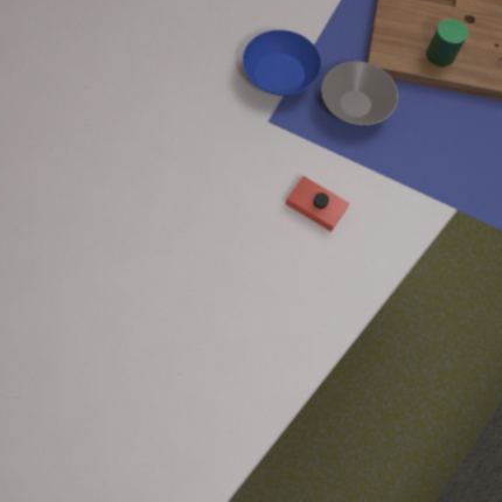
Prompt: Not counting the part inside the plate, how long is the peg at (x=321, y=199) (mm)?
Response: 9

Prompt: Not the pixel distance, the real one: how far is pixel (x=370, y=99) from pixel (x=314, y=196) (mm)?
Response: 182

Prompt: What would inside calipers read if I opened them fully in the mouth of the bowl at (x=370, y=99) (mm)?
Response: 98

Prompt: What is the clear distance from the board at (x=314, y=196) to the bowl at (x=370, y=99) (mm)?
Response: 92

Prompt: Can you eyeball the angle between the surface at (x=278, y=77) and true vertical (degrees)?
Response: 90

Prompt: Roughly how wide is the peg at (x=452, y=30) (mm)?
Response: 40

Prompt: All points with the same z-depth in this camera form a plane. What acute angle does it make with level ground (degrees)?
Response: 23

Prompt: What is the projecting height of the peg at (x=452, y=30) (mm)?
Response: 50

